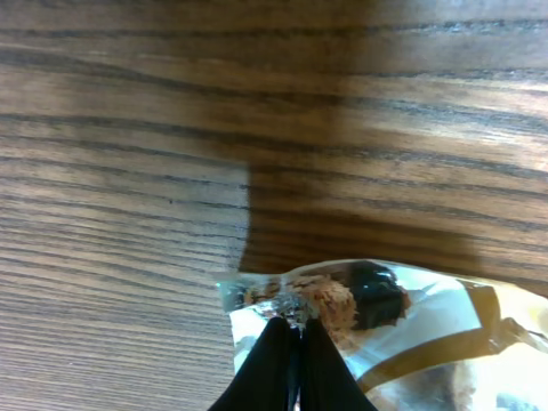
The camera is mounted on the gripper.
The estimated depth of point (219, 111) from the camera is 7 centimetres.
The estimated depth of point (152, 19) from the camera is 7 centimetres.
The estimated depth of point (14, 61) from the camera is 7 centimetres.
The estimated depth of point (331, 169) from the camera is 8 centimetres.
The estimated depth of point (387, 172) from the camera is 8 centimetres.
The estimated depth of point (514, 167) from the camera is 7 centimetres.
